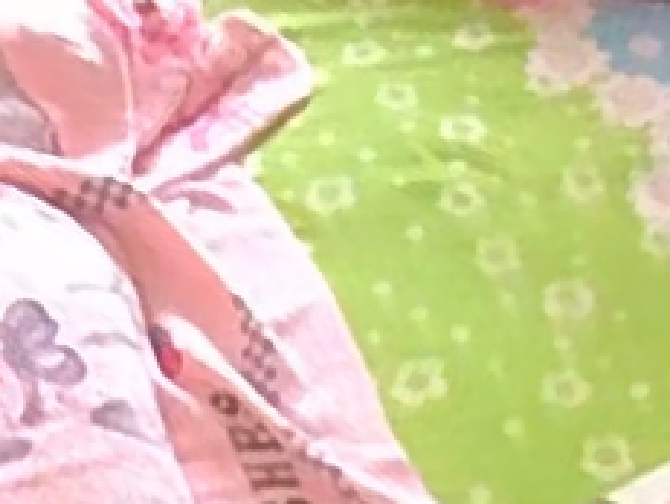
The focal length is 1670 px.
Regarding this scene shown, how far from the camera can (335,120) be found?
1.131m

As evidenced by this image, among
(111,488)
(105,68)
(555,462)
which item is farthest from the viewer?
(105,68)

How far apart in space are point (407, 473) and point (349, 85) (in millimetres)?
342

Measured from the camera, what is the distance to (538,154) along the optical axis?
1.102m

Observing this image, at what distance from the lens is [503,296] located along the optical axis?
3.303 feet

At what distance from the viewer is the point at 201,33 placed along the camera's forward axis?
3.774ft

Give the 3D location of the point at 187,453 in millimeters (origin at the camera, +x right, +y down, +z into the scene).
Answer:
(-82, 111, 926)

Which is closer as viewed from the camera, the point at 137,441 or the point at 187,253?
the point at 137,441

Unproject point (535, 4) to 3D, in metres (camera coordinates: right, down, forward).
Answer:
(0.148, -0.183, 1.229)

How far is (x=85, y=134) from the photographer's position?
1.048 metres

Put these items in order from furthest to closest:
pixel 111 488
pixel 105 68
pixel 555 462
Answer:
pixel 105 68, pixel 555 462, pixel 111 488

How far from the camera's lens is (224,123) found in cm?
111.3

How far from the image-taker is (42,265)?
94.2 centimetres

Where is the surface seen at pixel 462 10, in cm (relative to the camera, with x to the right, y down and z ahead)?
(9.4, -17.7, 121.9)

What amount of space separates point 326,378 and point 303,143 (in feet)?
0.676

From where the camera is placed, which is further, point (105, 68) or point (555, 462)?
point (105, 68)

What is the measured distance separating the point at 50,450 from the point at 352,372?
0.204 metres

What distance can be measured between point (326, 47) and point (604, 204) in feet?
0.784

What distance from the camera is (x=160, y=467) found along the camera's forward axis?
2.851 ft

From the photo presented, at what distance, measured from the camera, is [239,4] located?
1207mm

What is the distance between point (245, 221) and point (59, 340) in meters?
0.194

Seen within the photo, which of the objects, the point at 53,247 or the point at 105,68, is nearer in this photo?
the point at 53,247

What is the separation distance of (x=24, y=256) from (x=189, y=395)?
122 millimetres
